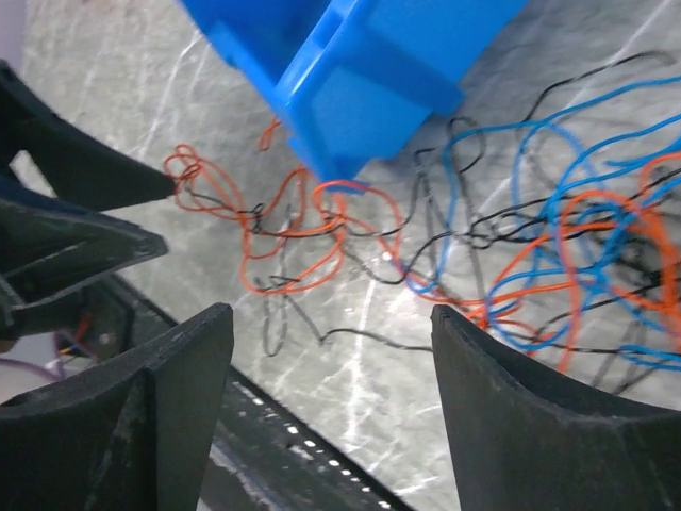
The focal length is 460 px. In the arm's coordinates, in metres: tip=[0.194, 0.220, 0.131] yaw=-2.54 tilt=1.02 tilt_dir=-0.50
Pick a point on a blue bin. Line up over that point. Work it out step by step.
Blue bin: at (353, 64)
Going straight down, the gripper lands at: (473, 285)
Offset right in the picture ≈ -0.008 m
Offset up in the picture ≈ 0.089 m
Picture right, in the arm's axes = (cos(yaw), sin(yaw)) = (cos(-2.54), sin(-2.54)) = (-0.824, -0.566)
Picture up, in the arm's axes = (-sin(yaw), cos(yaw)) = (0.566, -0.824)
Move = offset right · picture right + offset up · picture up = -0.008 · (-0.824, -0.566) + 0.089 · (0.566, -0.824) = (0.057, -0.069) m
New position = tip + move = (0.194, 0.220) + (0.057, -0.069) = (0.251, 0.151) m
Distance to move = √(0.057² + (-0.069)²) = 0.089 m
Lined up before the move (within 0.02 m)? 0.089 ≥ 0.02, so no
